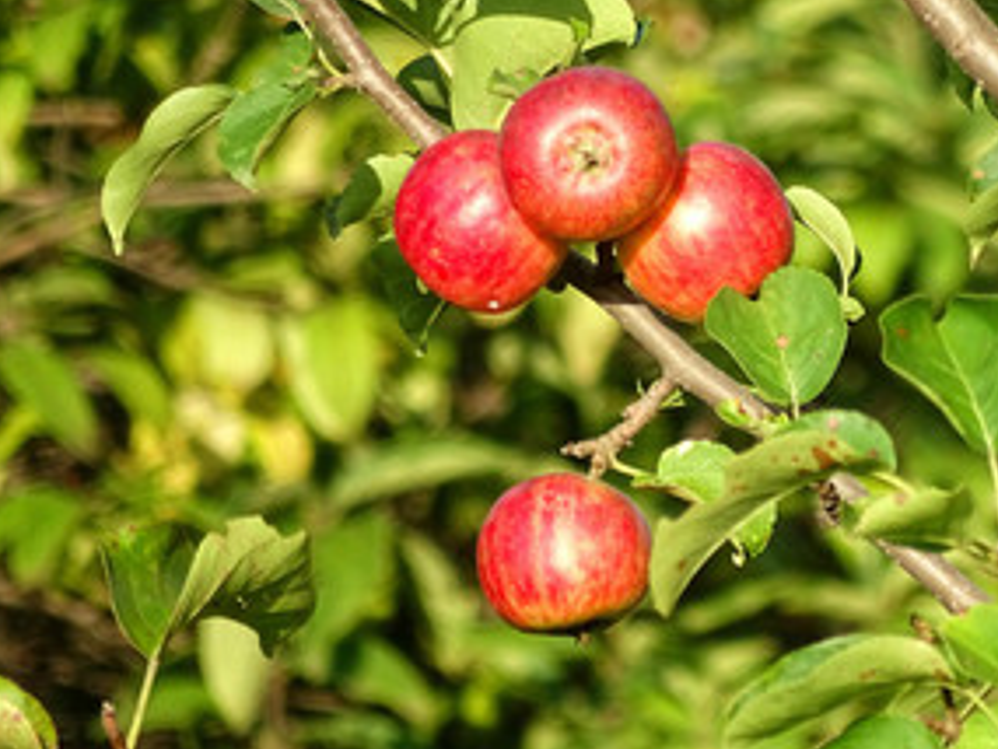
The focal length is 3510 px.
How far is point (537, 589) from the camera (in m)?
1.44
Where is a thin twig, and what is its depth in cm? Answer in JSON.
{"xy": [625, 428], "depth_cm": 138.3}
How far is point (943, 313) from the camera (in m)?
1.25
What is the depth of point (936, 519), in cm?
114.8
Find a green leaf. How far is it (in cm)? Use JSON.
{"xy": [765, 491], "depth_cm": 118.1}
